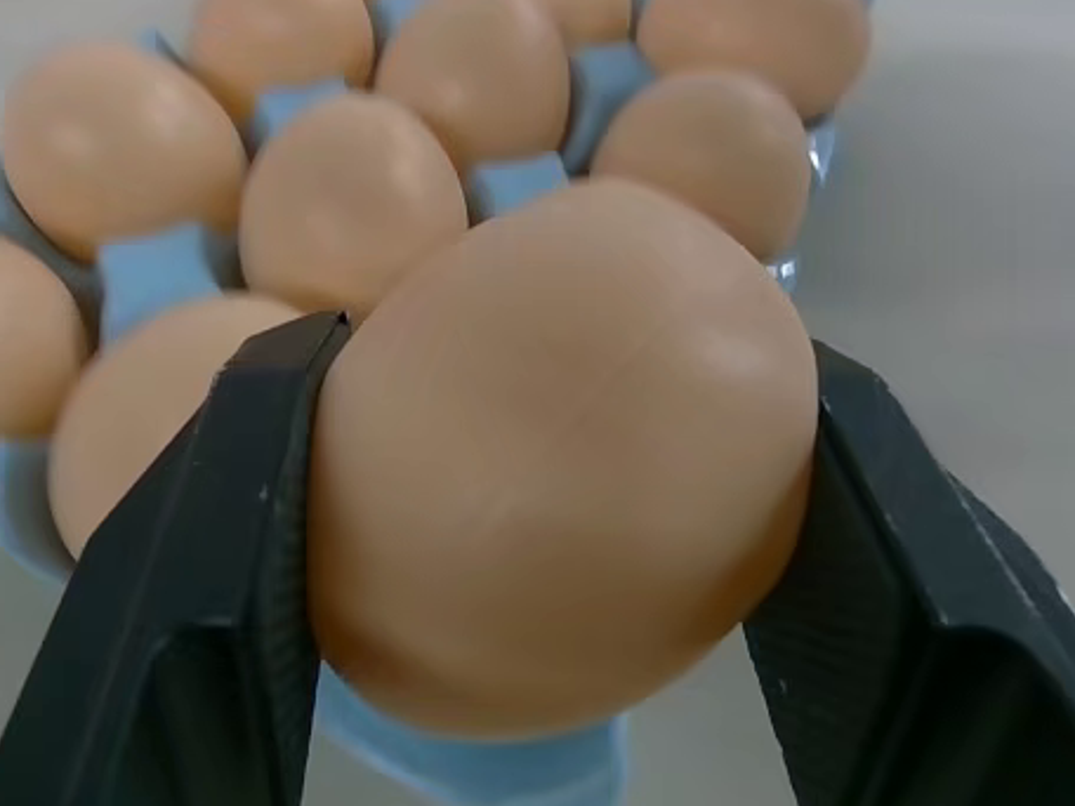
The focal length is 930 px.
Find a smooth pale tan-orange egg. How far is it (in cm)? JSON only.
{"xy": [564, 441], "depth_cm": 6.8}
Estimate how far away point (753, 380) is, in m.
0.071
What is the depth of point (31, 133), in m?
0.157
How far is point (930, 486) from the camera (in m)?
0.067
